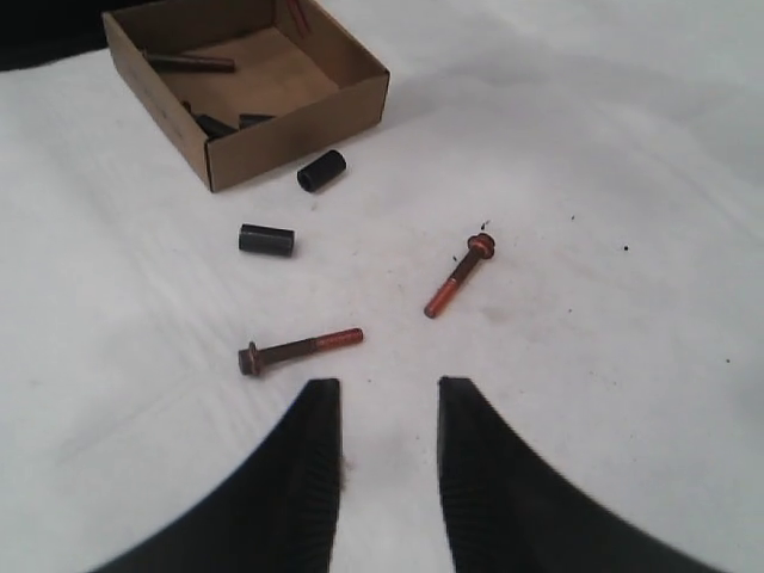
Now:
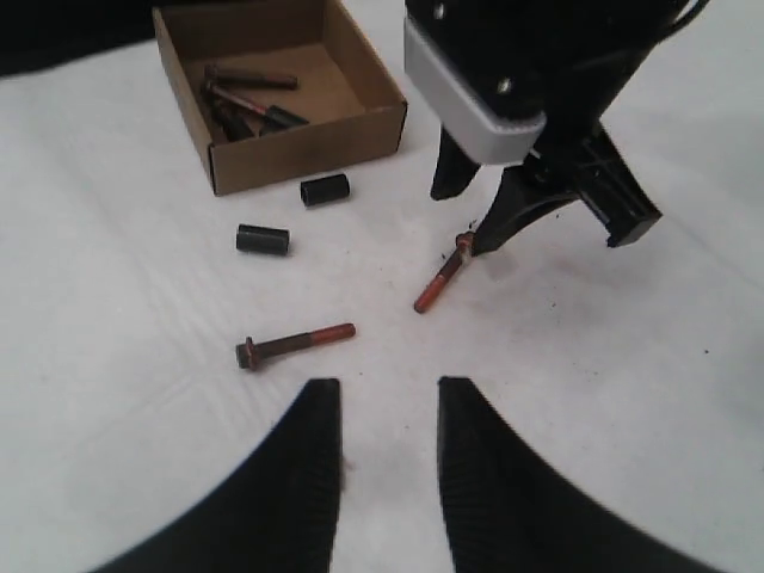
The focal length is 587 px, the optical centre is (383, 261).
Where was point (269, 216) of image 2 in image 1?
[270, 213]
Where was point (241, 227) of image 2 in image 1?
[244, 227]
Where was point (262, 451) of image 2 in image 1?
on the gripper
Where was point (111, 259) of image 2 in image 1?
[108, 258]
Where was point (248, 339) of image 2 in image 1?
[251, 344]
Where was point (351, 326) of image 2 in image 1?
[359, 331]
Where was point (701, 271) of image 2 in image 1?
[721, 275]
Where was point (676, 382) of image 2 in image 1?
[696, 392]
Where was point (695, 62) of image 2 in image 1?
[713, 57]
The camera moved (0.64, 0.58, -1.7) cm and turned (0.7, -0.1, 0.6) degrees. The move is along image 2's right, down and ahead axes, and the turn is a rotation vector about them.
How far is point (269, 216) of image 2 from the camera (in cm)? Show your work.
Match in image 1: (270, 213)
Lens distortion: small
Without the rotation = (270, 213) rotated by (-0.7, 0.1, -0.6) degrees = (271, 221)
Parallax in y = 221 - 216 = 5 px, too small to triangulate
Depth ≈ 42.4 cm
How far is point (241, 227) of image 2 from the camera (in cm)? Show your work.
Match in image 1: (244, 227)
Lens distortion: small
Without the rotation = (244, 227) rotated by (-0.7, 0.1, -0.6) degrees = (245, 236)
Parallax in y = 236 - 227 = 9 px, too small to triangulate
Depth ≈ 39.6 cm
